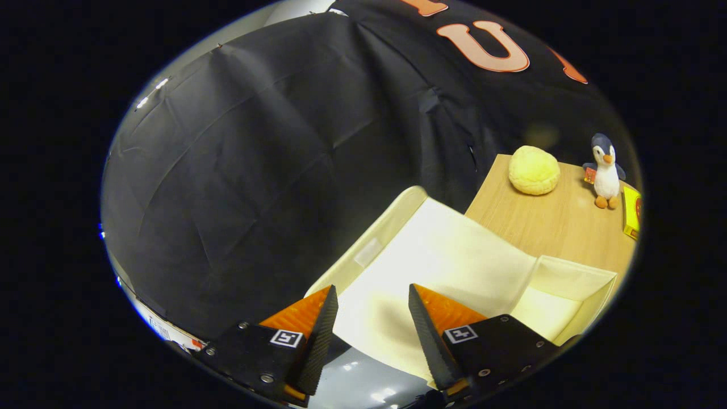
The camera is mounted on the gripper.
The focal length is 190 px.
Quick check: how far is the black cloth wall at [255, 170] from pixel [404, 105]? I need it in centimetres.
Roughly 68.0 cm.
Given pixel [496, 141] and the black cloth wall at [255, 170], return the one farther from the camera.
That's pixel [496, 141].
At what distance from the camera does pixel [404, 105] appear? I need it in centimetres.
The depth is 69.8 cm.
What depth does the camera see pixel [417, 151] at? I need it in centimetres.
The depth is 82.5 cm.
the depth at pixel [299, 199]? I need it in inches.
23.3 in from the camera.
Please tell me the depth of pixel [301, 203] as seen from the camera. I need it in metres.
It's about 0.599 m away.
